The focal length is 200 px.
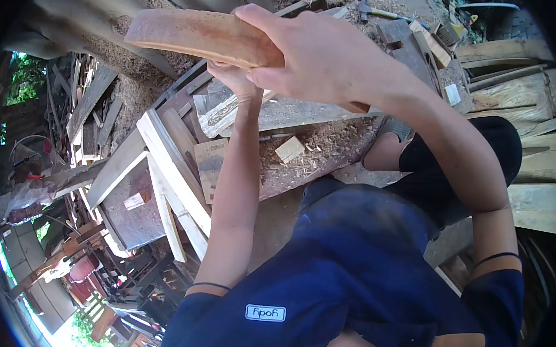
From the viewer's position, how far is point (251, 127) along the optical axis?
285 millimetres

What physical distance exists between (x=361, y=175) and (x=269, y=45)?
1.192 m

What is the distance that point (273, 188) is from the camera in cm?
64.1

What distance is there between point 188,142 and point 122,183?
0.549 m

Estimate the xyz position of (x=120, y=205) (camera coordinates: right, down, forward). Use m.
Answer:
(-0.868, 0.175, 0.814)

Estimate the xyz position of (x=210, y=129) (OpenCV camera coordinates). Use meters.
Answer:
(-0.166, -0.109, 0.452)

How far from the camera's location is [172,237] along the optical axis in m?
0.752

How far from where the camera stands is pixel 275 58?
0.153 metres

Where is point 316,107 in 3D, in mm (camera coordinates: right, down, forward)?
(85, -148, 416)

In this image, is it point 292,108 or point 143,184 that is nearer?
point 292,108

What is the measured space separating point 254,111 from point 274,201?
108.1cm

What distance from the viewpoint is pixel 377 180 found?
3.858 feet

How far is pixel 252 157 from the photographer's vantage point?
29.3 centimetres

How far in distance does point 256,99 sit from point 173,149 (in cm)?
43.5

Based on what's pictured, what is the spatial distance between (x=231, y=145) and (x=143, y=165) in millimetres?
654

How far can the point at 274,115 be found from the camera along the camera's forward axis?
439 millimetres

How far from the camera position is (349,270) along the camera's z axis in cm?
17.0

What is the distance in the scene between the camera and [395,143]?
1.393 ft

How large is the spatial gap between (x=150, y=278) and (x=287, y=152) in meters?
1.649
